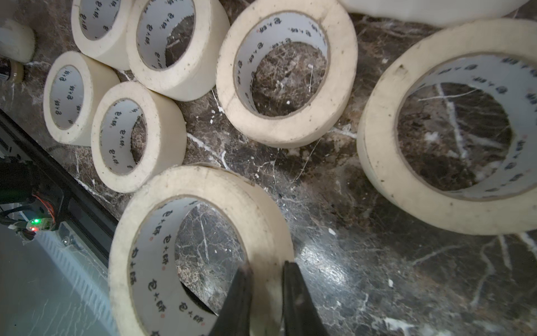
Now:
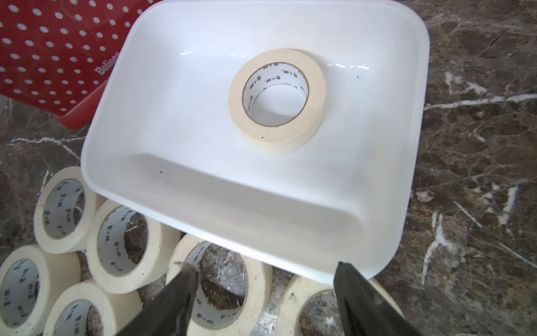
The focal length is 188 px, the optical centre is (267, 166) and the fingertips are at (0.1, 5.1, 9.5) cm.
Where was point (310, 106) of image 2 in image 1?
out of view
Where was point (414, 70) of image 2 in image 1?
out of view
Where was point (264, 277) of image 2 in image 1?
[356, 50]
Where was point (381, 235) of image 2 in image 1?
out of view
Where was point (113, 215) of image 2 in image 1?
[153, 7]
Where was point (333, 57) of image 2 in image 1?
out of view
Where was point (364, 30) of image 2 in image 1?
out of view
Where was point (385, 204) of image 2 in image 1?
out of view
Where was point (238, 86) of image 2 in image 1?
out of view
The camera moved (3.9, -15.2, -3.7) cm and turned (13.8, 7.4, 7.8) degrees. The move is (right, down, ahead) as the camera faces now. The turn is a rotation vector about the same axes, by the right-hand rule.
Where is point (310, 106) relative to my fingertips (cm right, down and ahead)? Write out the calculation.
In image 1: out of view, so can't triangulate
Estimated depth ≈ 20.8 cm
Right of the camera ≈ 4.8 cm
Down from the camera ≈ -6.3 cm
From the fingertips = (right, down, depth) − fingertips = (4.8, -6.3, 20.8) − (0.1, 5.1, 9.5) = (4.7, -11.4, 11.3) cm
Would closing now pinch that exact spot? no
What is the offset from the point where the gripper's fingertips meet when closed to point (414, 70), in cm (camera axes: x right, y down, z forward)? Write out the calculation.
In image 1: out of view, so can't triangulate
Estimated depth ≈ 16.4 cm
Right of the camera ≈ 12.8 cm
Down from the camera ≈ -7.8 cm
From the fingertips = (right, down, depth) − fingertips = (12.8, -7.8, 16.4) − (0.1, 5.1, 9.5) = (12.7, -12.9, 6.9) cm
Would closing now pinch that exact spot? no
